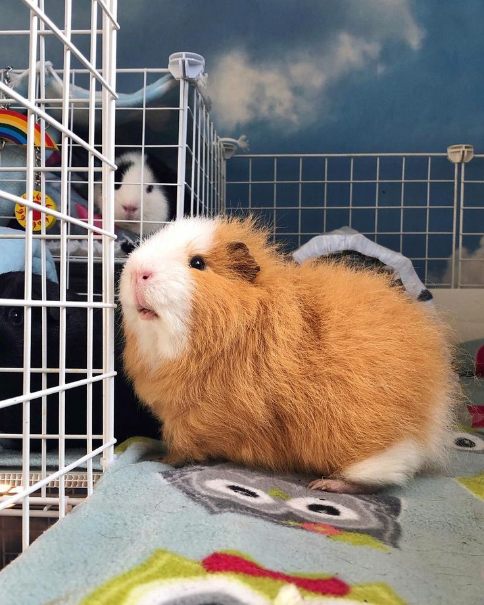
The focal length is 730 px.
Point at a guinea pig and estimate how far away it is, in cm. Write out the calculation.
Pixel: (283, 360)
Edge pixels: (120, 286), (446, 431)
Span in pixels = sqrt((446 - 120)^2 + (431 - 286)^2) = 357 px
Actual span ≈ 22.4 cm
Depth = focal length * actual span / span in pixels = 730 * 22.4 / 357 = 45.8 cm
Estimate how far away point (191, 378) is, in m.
0.45
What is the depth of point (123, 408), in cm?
54.6
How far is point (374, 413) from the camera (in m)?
0.45
